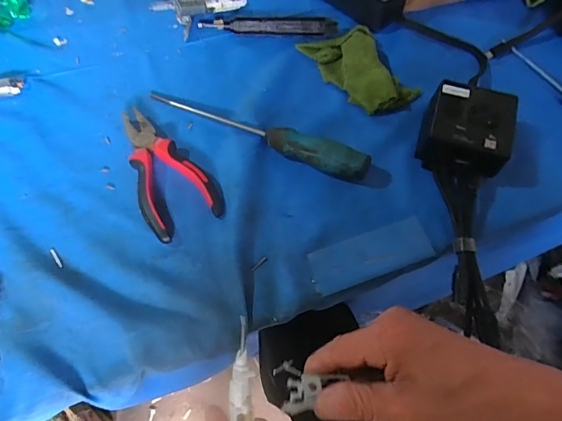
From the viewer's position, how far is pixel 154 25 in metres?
0.506

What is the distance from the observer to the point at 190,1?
0.489 meters

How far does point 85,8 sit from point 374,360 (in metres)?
0.548

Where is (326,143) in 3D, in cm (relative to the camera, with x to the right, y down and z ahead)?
(4.4, -6.4, 40.0)

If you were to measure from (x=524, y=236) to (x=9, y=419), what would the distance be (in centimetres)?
94.0

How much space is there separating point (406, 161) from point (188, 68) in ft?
0.889

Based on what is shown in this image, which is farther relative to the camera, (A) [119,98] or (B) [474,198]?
(A) [119,98]

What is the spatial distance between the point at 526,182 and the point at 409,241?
137mm

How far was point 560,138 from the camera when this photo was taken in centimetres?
44.3

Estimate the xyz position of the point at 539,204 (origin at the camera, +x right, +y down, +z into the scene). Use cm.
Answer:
(25.2, -0.6, 41.7)

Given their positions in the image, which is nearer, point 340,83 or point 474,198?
point 474,198

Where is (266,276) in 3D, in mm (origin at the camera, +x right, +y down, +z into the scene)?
(-13, 60, 370)

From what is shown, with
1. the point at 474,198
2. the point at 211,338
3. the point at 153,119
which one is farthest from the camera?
the point at 153,119

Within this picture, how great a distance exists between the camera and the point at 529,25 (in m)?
0.506

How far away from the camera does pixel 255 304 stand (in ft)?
1.174

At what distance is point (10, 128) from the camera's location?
1.419ft

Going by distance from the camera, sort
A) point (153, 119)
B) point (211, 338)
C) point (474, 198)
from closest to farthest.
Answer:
1. point (211, 338)
2. point (474, 198)
3. point (153, 119)

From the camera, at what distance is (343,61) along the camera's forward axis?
0.470 meters

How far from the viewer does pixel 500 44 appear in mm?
496

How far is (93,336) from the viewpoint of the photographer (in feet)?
1.113

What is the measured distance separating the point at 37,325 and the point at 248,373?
0.197 m

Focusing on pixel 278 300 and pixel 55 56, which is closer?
pixel 278 300

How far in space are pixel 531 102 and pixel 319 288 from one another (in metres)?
0.316
